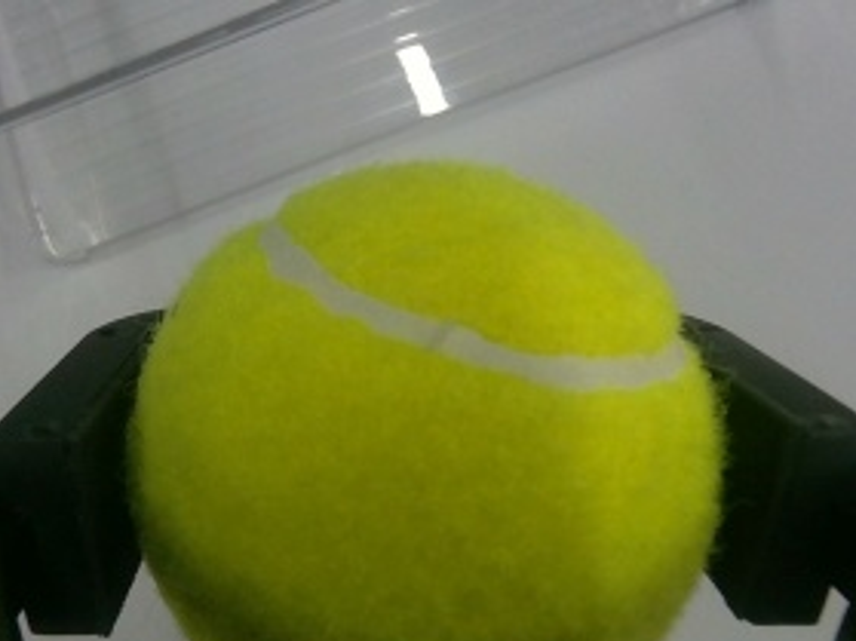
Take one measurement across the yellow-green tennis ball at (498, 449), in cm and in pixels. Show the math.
Real size ≈ 6.6 cm
Edges: (133, 449), (719, 449)
Size in pixels = 719 - 133 = 586 px
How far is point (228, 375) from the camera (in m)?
0.068
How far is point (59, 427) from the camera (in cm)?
7.2
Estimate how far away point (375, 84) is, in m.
0.224
